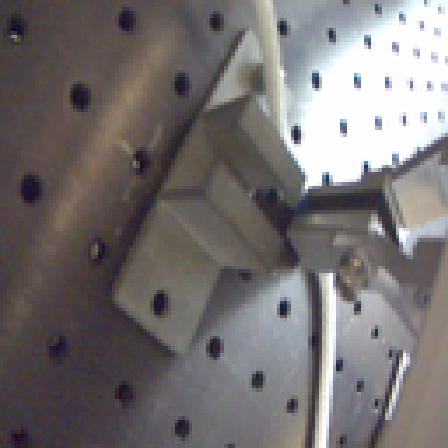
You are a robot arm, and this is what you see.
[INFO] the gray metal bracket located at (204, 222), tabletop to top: 2.8 cm
